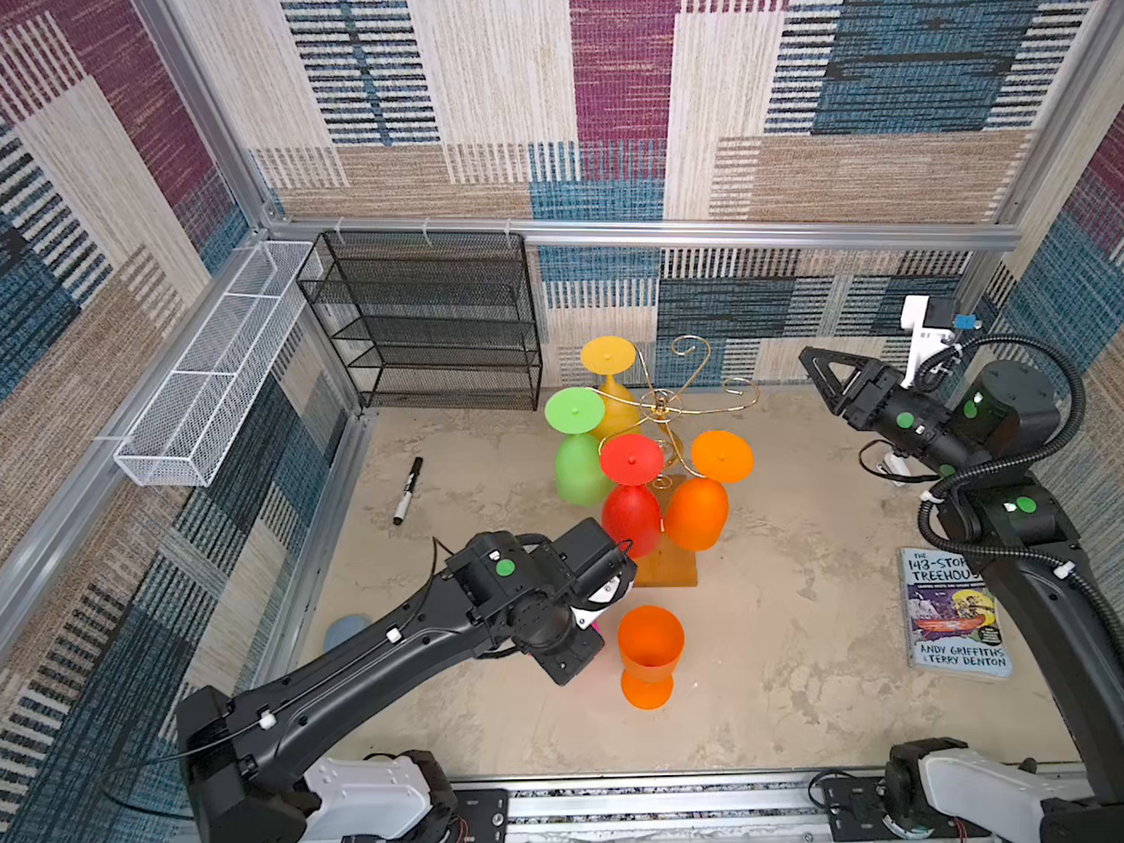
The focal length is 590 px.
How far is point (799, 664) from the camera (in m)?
0.880
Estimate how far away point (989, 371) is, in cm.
49.7
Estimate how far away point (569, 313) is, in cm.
113.1
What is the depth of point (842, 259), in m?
1.055
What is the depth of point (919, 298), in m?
0.577
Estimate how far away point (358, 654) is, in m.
0.435
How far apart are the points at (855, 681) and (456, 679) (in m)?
0.584
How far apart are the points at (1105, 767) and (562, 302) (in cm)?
96.5
